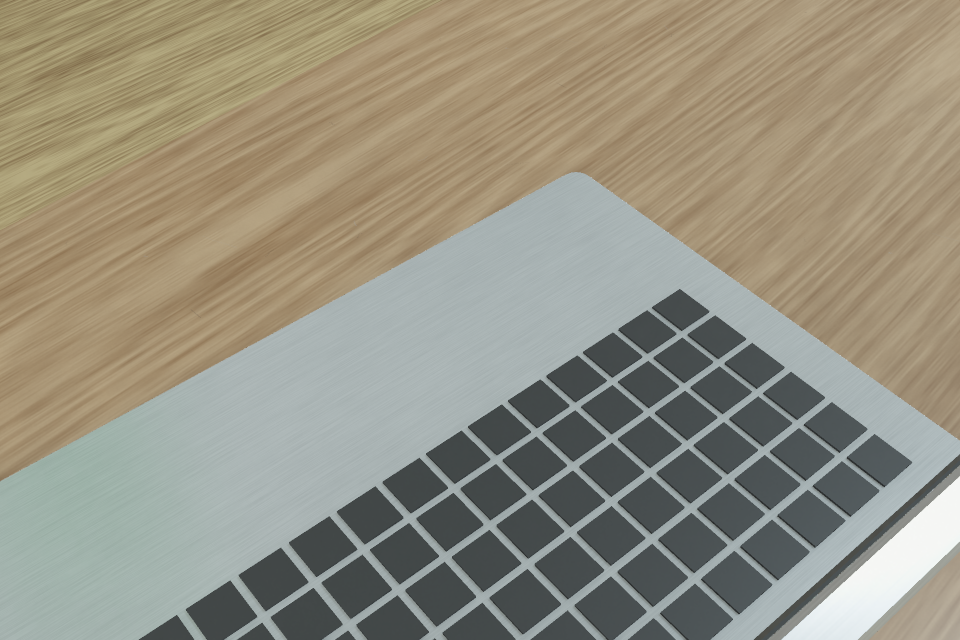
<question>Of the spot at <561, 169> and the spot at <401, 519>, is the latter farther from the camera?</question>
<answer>no</answer>
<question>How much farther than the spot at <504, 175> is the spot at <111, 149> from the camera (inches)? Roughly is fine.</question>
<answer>40 inches</answer>
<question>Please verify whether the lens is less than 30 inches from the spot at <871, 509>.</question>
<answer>yes</answer>
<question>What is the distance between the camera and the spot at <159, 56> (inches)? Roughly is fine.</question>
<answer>66 inches</answer>
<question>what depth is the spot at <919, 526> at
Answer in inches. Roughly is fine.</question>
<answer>6 inches</answer>
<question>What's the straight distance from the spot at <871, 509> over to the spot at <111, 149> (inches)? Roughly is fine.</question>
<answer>54 inches</answer>
